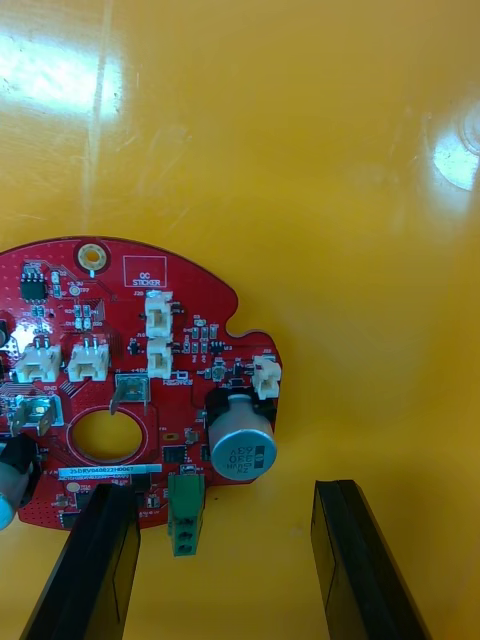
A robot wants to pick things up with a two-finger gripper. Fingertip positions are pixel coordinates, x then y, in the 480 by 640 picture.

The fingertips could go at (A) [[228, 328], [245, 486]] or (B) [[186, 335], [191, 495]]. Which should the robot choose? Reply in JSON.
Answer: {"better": "A", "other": "slips"}

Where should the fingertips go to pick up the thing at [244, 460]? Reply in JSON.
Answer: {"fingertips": [[199, 347], [286, 474]]}

